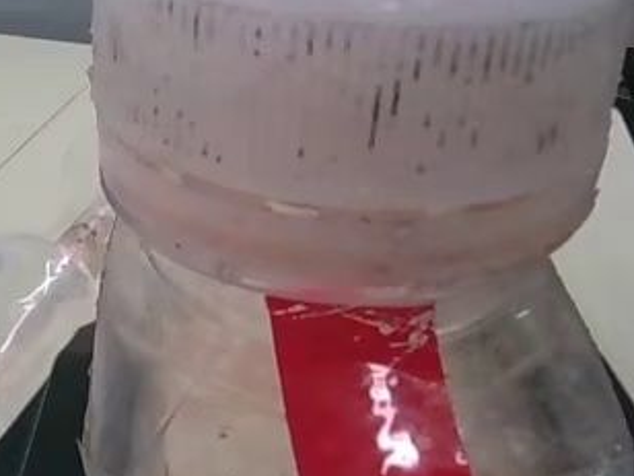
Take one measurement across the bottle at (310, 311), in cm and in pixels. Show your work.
Actual size ≈ 4.0 cm
Opposite edges: (100, 311), (575, 313)
Apparent size = sqrt((575 - 100)^2 + (313 - 311)^2) = 475 px
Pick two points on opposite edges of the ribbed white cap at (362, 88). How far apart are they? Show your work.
Actual size ≈ 3.9 cm
Opposite edges: (92, 81), (613, 95)
Apparent size = sqrt((613 - 92)^2 + (95 - 81)^2) = 521 px
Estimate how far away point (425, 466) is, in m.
0.06
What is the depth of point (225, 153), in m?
0.06
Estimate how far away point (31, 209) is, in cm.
43.8
